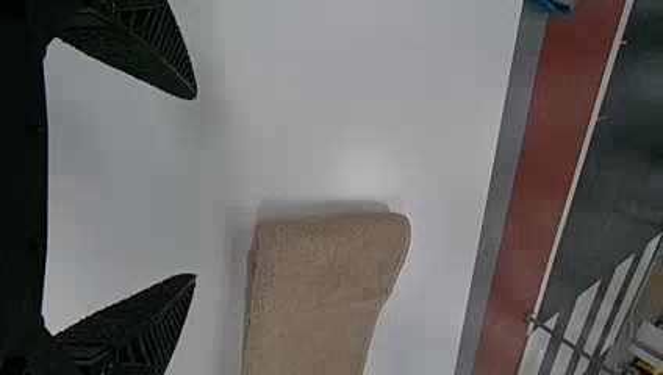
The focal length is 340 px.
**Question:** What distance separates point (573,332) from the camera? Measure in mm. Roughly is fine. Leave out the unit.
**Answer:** 3877

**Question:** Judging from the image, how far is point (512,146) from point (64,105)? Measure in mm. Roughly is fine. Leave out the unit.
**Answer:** 2125

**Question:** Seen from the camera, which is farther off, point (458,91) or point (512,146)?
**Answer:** point (512,146)

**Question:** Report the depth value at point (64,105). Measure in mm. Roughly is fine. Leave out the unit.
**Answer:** 198

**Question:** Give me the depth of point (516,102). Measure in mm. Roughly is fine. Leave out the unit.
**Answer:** 1828

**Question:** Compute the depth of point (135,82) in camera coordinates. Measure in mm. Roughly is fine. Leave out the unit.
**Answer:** 212

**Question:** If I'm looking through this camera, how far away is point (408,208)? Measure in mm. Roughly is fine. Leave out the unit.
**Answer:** 395

